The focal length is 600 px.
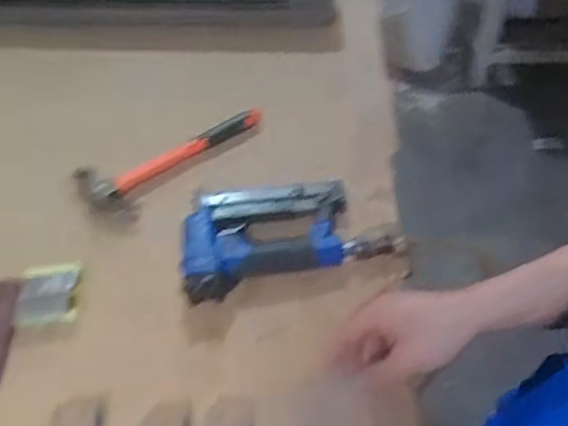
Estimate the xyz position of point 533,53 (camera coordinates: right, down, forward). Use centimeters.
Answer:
(93.5, -59.7, 224.5)

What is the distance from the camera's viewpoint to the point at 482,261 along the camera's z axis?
2.19 metres

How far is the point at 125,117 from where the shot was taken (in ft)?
3.90

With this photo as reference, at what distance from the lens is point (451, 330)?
51.0 cm

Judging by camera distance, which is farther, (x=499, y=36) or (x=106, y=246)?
(x=499, y=36)

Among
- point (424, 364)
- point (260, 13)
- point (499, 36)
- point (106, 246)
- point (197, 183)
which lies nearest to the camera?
point (424, 364)

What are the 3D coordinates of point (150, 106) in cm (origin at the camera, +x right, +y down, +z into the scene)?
(-26.2, -20.8, 117.3)

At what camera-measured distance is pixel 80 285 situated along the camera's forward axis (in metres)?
0.65

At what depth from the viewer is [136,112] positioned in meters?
1.19

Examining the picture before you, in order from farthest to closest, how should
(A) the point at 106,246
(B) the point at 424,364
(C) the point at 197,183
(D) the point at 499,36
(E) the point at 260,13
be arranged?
(D) the point at 499,36 → (E) the point at 260,13 → (C) the point at 197,183 → (A) the point at 106,246 → (B) the point at 424,364

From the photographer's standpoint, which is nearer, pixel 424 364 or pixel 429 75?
pixel 424 364

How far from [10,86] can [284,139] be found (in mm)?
620

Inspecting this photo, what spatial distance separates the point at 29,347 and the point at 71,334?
0.141ft

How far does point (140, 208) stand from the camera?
0.73 meters

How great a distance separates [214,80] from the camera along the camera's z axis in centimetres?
106.6

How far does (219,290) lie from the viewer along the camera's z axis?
2.097ft

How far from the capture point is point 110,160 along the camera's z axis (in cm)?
131.4

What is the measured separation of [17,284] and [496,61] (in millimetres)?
1943

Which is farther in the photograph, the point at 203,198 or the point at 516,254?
the point at 516,254

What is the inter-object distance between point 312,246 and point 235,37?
54.5cm

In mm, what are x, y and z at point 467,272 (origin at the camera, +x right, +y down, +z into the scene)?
(666, 216, 2173)

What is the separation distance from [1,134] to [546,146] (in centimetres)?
185.7

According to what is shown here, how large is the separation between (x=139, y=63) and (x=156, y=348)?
57.3 centimetres
